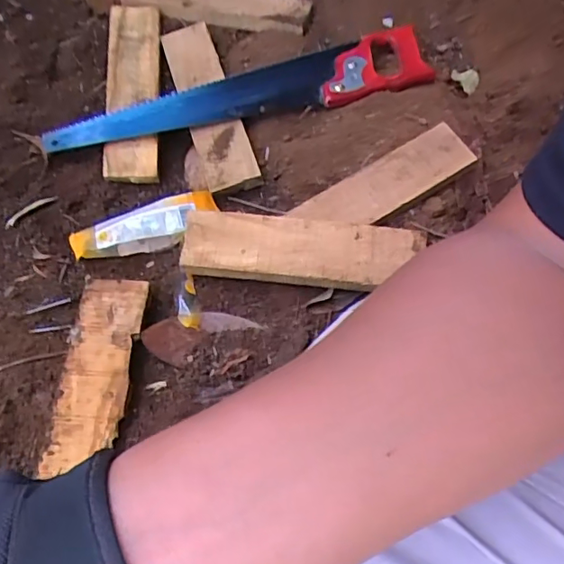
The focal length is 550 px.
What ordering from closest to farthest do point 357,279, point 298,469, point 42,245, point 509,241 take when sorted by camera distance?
point 298,469, point 509,241, point 357,279, point 42,245

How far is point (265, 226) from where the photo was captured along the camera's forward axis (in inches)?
21.72

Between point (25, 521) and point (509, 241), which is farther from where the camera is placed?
point (509, 241)

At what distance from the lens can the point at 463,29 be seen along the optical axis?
698 mm

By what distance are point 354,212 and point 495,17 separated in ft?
1.12

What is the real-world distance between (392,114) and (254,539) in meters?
0.55

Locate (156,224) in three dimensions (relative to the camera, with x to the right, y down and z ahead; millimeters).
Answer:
(-135, -62, 586)

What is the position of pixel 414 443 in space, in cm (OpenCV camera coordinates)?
(4.8, 5.8, 19.7)

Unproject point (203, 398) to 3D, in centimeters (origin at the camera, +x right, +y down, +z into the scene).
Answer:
(-7.3, 10.8, 50.6)

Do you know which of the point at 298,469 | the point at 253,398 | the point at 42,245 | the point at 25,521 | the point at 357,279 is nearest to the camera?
the point at 25,521

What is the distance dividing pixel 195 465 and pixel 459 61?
2.212 feet

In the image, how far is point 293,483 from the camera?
0.589 ft

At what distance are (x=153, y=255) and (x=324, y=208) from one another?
0.19 metres

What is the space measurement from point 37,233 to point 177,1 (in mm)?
383

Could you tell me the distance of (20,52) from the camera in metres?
0.73

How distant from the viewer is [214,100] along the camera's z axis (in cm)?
66.0

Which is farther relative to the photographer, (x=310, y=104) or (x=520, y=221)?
(x=310, y=104)

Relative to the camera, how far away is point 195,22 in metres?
0.76

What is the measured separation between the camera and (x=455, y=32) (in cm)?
70.1

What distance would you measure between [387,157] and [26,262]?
1.331 feet

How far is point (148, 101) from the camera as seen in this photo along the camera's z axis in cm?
66.8

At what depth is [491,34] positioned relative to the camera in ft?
2.25

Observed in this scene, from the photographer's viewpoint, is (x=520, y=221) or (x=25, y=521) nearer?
(x=25, y=521)
